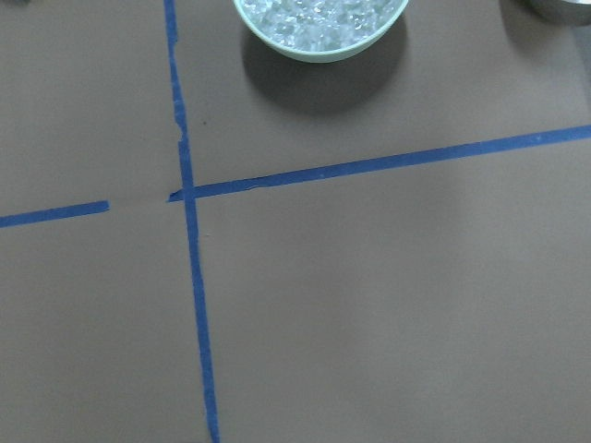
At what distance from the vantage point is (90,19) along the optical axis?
381 millimetres

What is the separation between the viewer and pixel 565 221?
0.33 metres

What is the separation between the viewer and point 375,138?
349mm

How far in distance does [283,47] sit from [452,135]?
0.15m

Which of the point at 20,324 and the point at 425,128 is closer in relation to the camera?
the point at 425,128

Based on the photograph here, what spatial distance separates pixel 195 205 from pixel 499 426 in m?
0.30

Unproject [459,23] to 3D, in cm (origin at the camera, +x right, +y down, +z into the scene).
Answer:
(13.2, -16.0, 34.6)

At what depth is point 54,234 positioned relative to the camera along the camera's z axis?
37.4cm

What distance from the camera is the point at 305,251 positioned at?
35.1 cm

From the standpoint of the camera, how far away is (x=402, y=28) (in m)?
0.35

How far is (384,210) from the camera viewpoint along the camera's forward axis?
0.34m

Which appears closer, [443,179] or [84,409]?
[443,179]

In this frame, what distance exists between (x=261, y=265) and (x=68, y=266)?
0.560 ft

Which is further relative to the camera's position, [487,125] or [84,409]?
[84,409]

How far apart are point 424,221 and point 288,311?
13.1cm

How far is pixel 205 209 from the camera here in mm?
361

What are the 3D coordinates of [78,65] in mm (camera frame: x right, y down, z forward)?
(-195, -138, 380)

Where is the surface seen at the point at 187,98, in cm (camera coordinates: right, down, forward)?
(-9.3, -10.5, 36.7)

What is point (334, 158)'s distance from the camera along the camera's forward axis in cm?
35.2

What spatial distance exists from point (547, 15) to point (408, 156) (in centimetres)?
15.5

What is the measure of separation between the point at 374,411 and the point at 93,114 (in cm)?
34.5
